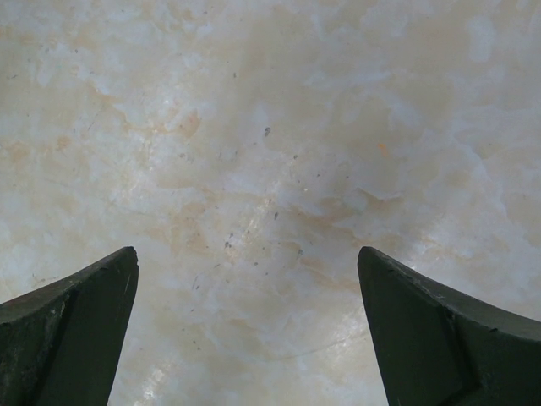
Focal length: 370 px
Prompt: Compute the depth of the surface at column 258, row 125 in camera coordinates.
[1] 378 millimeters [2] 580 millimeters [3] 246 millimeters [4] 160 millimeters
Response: 3

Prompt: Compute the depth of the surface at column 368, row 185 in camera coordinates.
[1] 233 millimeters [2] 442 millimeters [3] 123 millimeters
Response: 1

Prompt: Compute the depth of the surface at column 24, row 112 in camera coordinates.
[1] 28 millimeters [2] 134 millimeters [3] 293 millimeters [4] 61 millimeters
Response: 3

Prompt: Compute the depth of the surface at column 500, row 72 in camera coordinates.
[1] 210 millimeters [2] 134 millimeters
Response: 1

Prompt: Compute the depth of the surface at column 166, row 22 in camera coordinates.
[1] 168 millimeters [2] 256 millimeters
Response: 2

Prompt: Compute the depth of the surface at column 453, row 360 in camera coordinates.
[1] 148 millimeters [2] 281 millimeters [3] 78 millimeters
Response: 3

